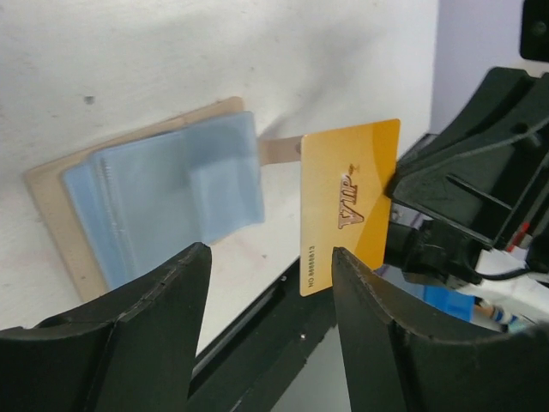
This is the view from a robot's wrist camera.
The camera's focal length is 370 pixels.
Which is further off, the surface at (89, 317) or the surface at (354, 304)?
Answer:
the surface at (354, 304)
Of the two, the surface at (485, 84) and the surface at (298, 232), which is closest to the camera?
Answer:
the surface at (485, 84)
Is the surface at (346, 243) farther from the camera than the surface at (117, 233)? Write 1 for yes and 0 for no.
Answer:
0
